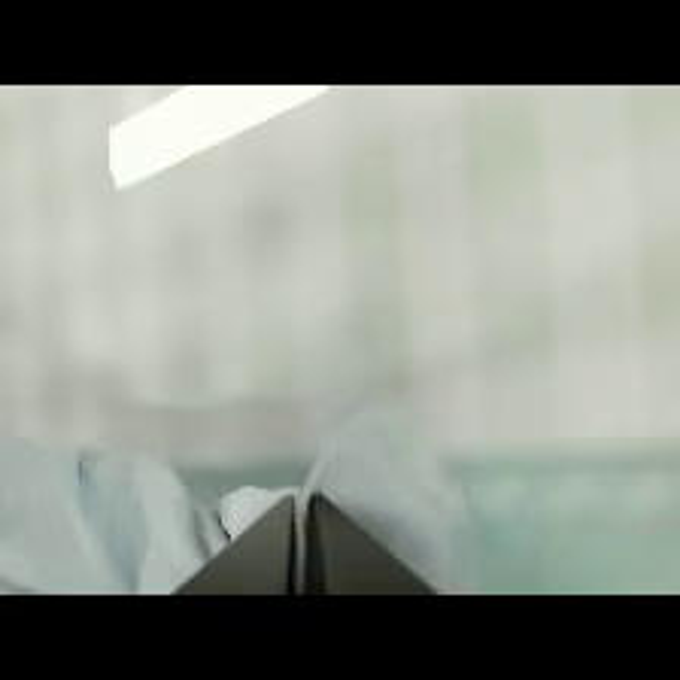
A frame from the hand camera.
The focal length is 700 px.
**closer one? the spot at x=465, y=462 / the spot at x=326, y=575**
The spot at x=326, y=575.

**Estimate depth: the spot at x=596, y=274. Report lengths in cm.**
32.1 cm.

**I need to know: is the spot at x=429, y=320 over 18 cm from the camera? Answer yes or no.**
Yes.

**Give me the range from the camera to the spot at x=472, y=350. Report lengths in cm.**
35.9 cm.

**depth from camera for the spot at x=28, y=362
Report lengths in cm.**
59.7 cm.

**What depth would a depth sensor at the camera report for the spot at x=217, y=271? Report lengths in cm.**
47.1 cm.

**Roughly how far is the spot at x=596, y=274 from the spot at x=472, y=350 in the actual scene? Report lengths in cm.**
6.9 cm.

